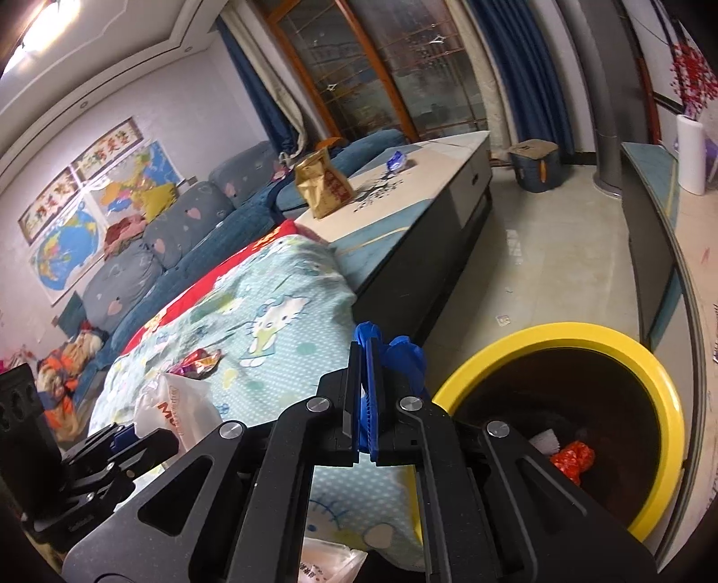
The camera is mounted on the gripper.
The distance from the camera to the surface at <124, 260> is 1.933 metres.
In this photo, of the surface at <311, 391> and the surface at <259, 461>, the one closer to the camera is the surface at <259, 461>.
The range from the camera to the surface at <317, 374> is 0.270 metres.
